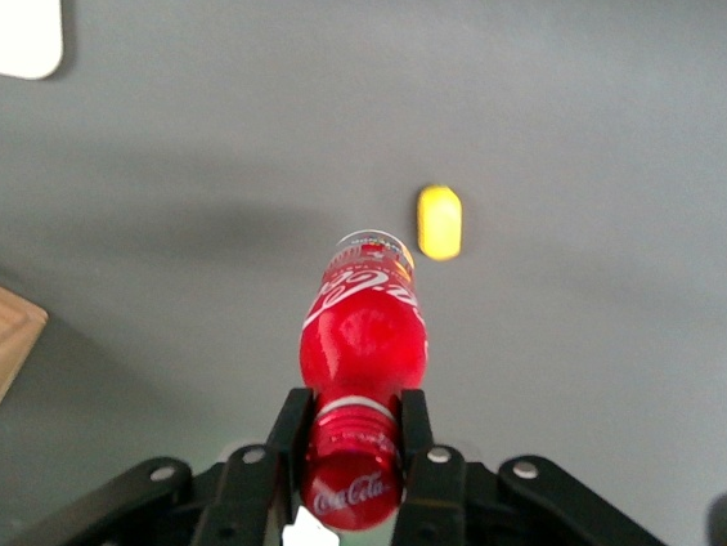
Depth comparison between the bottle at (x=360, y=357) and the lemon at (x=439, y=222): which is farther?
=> The lemon
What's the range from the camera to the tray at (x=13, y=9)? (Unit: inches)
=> 18.4 in
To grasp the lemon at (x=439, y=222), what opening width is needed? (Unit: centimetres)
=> 4.8 cm
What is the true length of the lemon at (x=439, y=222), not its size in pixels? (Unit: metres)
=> 0.083 m
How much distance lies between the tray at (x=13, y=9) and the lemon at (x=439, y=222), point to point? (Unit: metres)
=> 0.460 m
